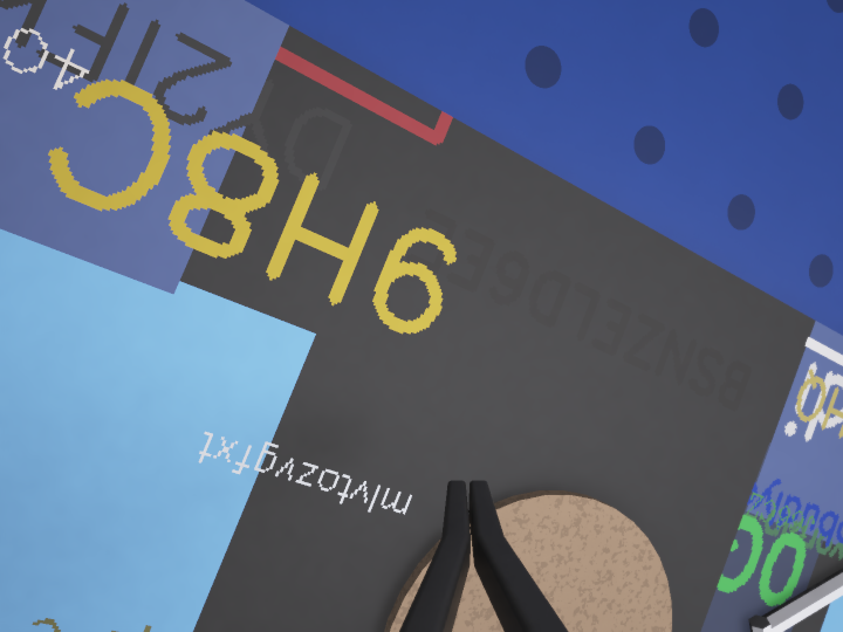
Prompt: Should the TCP slide left or right to align with the hex key? Reply in plain English.
Response: The hex key? right.

Prompt: By how much should the gripper move forward to bring its tips level with the hex key? (Unit: centimeters) Reply in plain English.
Response: 4.0cm in the pointing direction.

Prompt: Along the approach axis only, how far from the fingertips to the point at column 436, row 170? (Unit: centimeters) Reply in plain English.
Response: 6.2cm ahead.

Prompt: Along the approach direction, how far is the point at column 674, row 350 past the fingertips? (Unit: centimeters) Reply in plain English.
Response: Roughly 6.6cm.

Prompt: Am I to the right of the point at column 782, row 523, meaning I should slide left?
Response: no

Prompt: In camera terms, does the TCP go up or down to point at the hex key? Reply in plain English.
Response: Down from the camera's view.

Prompt: If the jaws kept going straight ahead, would they pass within 3cm of the point at column 436, row 170?
Response: no

